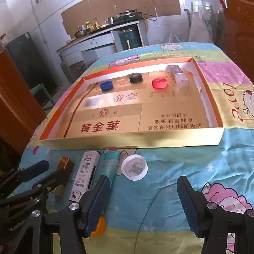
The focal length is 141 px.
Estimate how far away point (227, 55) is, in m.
0.730
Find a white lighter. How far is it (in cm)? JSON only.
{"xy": [84, 177], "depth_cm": 16.9}
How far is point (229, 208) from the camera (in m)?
0.115
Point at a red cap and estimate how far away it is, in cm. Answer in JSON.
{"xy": [159, 83], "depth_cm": 25.0}
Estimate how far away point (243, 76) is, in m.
0.252
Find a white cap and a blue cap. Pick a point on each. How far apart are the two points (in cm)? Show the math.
White cap: at (134, 168), depth ≈ 16.3 cm
Blue cap: at (106, 86), depth ≈ 29.3 cm
Gap across the image ≈ 17.6 cm
Depth gap = 29.3 - 16.3 = 13.0 cm
Distance = sqrt(gap across the image^2 + depth gap^2) = sqrt(17.6^2 + 13.0^2) = 21.9 cm
